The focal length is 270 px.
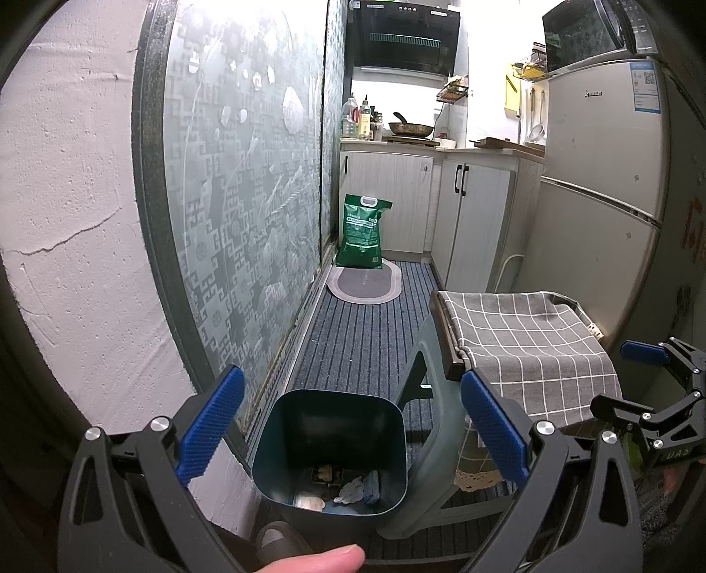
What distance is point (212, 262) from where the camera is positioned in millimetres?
381

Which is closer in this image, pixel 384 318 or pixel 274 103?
pixel 274 103

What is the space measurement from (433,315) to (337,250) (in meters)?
1.301

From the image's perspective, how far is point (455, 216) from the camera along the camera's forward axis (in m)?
1.147

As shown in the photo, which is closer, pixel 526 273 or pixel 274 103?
pixel 274 103

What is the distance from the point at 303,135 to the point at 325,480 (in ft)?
3.172

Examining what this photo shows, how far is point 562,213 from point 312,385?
0.848 metres

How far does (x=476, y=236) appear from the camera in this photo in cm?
88.6

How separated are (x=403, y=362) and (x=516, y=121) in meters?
1.513

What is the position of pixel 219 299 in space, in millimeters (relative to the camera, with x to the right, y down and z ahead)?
(-215, 13, 414)

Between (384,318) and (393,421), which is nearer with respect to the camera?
(393,421)

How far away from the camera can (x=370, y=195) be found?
1518mm

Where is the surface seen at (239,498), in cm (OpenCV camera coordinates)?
(-20.3, 38.2, 36.1)

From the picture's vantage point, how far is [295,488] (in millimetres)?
500

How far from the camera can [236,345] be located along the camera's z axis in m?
0.486

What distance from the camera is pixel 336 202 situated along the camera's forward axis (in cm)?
168.7

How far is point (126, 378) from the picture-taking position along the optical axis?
6.57 inches

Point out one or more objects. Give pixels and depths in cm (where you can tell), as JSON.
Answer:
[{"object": "frosted patterned sliding door", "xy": [247, 190], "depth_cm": 46.5}, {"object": "checked cloth", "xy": [530, 344], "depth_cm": 32.6}, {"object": "fridge", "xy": [605, 185]}, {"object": "trash", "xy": [353, 485], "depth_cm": 51.1}, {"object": "dark green bin", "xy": [331, 423], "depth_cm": 48.4}]
